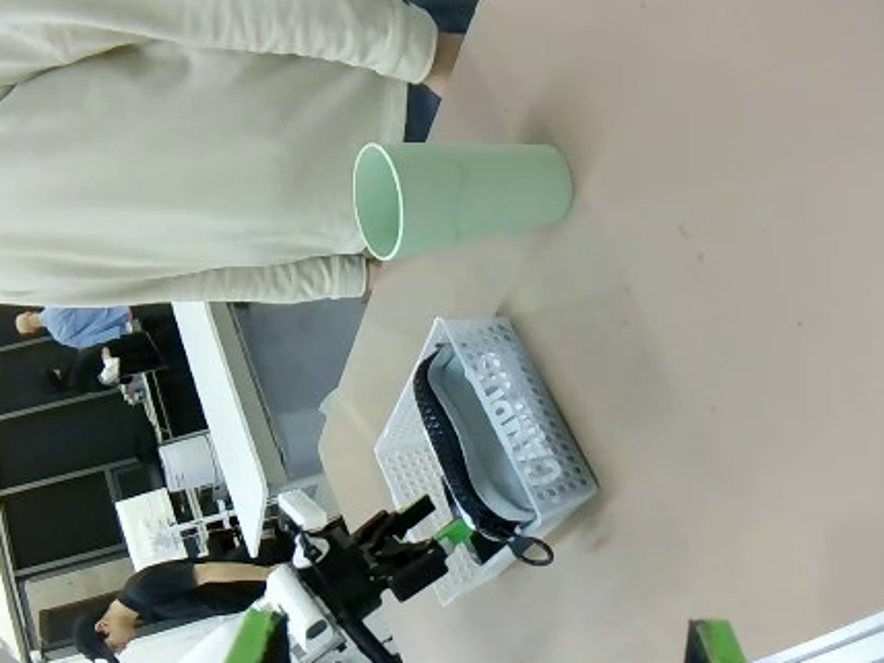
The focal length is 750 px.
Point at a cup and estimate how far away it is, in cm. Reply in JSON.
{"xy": [463, 201], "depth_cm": 48.7}
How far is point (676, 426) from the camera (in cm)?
51.7
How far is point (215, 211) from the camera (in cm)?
75.1
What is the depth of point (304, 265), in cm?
90.9
